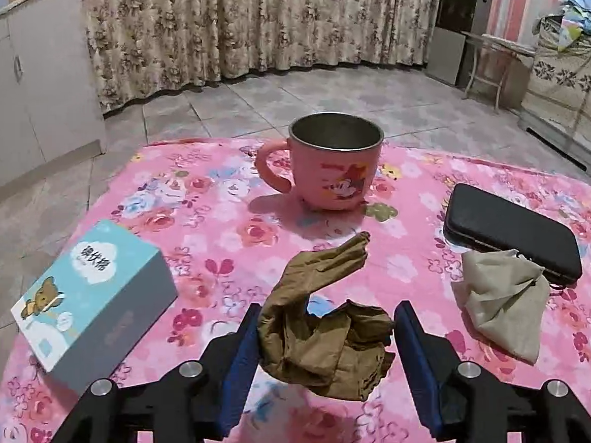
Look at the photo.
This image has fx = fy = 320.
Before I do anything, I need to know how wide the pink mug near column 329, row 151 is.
about 8.5 cm
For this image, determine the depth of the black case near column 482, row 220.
about 26.8 cm
